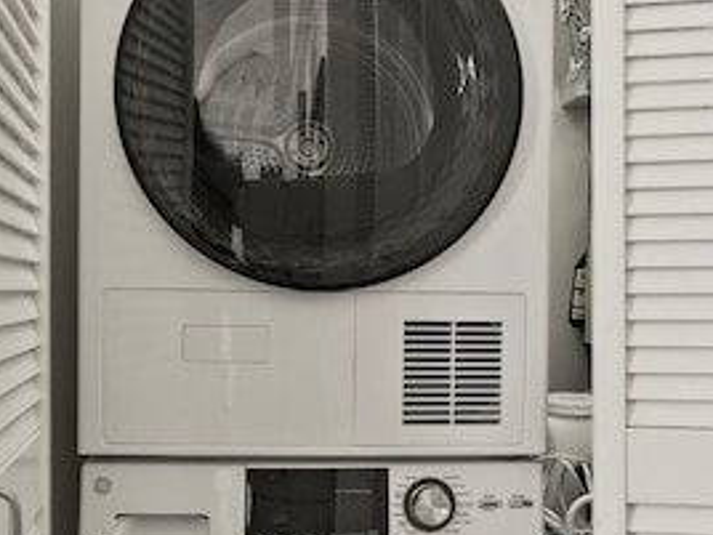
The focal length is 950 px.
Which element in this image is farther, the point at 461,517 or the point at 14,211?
the point at 461,517

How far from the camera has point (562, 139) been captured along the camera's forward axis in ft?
7.87

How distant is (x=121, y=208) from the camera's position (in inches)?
59.7

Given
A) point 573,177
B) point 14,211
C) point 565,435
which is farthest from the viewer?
point 573,177

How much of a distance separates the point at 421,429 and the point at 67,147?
846mm

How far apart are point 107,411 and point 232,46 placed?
2.06 feet

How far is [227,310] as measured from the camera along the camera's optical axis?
1.53m

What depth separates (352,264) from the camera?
1.54m

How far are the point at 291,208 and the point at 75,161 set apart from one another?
0.53 m

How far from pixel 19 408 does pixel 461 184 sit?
0.77 m

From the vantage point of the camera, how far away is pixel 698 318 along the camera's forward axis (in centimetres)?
131

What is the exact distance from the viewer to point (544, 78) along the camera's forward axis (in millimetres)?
1588

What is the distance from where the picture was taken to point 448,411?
61.6 inches

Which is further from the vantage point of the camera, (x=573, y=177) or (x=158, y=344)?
(x=573, y=177)

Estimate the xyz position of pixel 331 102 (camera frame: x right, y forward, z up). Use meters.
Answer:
(-0.04, 1.55, 0.27)

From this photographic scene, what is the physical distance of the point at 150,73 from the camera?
1.52 metres

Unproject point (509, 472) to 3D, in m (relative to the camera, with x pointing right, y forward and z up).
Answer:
(0.25, 1.58, -0.34)

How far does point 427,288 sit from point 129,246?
0.49 meters

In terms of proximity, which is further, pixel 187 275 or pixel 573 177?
pixel 573 177

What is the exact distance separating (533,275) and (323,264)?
35cm

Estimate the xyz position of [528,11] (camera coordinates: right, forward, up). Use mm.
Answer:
(281, 1581, 419)

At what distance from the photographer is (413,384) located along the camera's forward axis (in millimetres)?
1558

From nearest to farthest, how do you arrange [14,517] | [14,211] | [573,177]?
[14,517] < [14,211] < [573,177]
